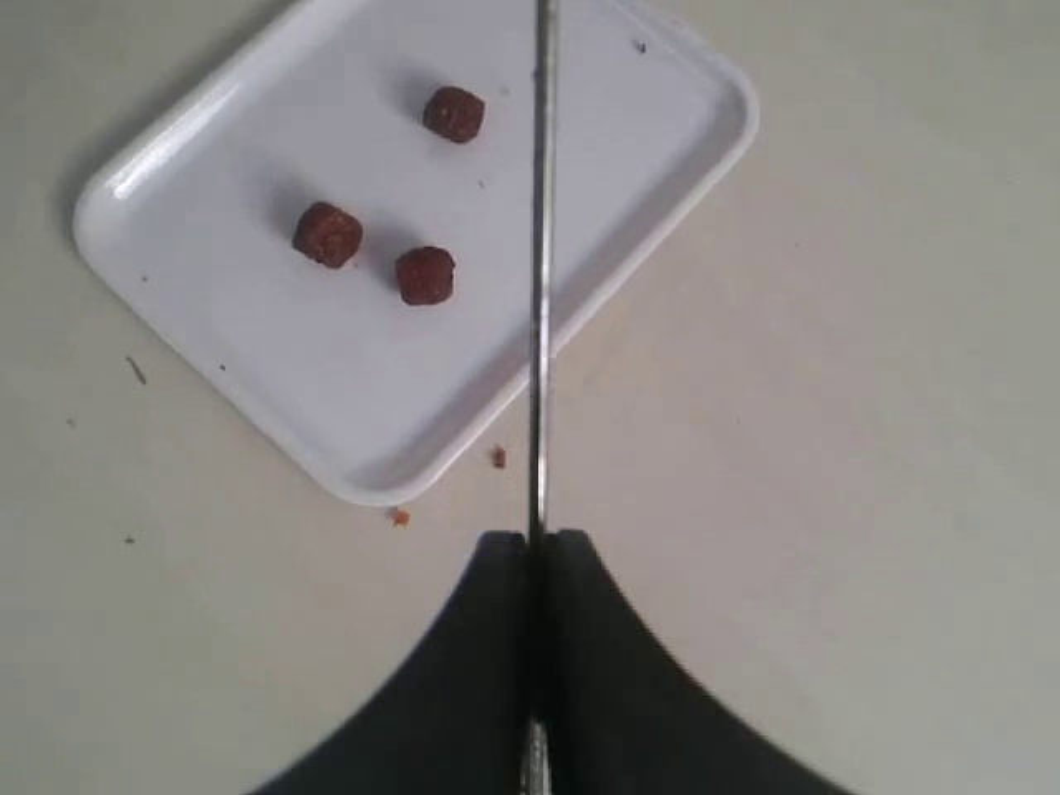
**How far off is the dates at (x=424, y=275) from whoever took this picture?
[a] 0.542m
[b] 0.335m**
b

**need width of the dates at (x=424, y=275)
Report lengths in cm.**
2.3cm

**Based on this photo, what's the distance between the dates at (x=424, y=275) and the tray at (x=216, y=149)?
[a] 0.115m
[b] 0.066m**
a

